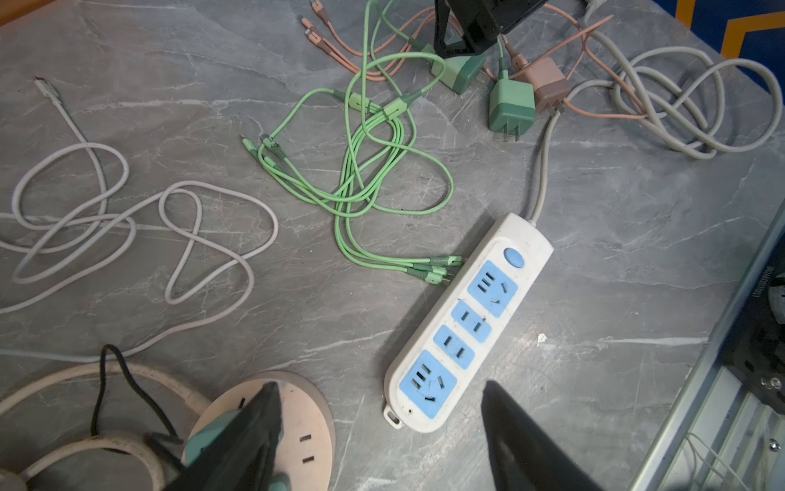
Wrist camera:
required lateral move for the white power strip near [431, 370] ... Right.
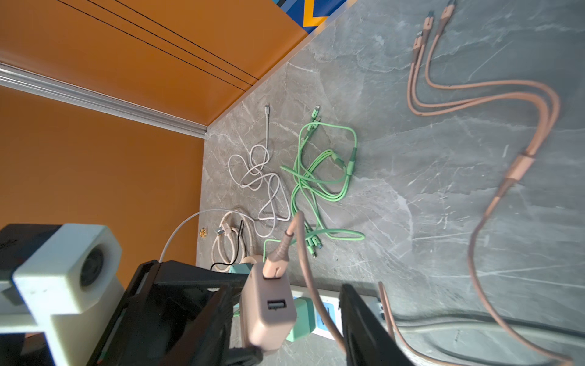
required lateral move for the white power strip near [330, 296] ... Right.
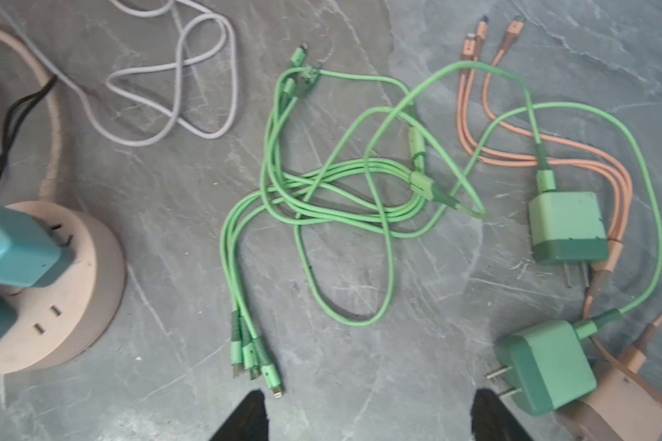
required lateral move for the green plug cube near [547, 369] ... Right.
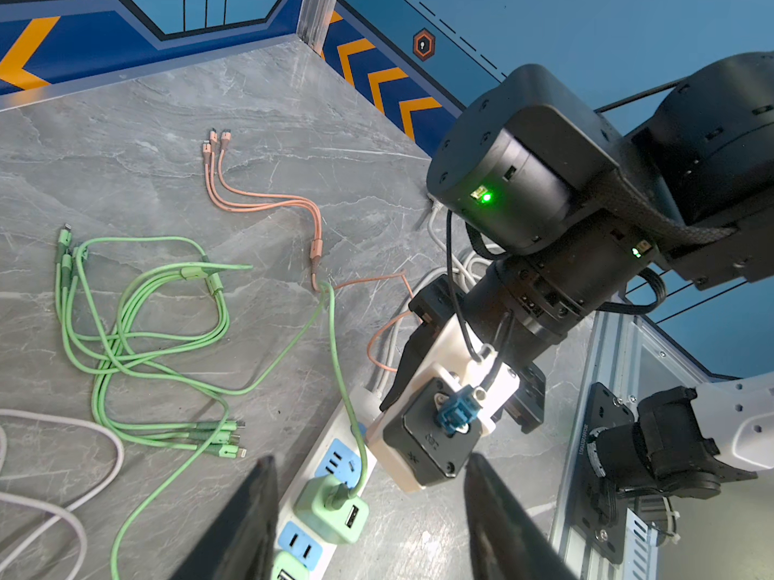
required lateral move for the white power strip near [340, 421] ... Left.
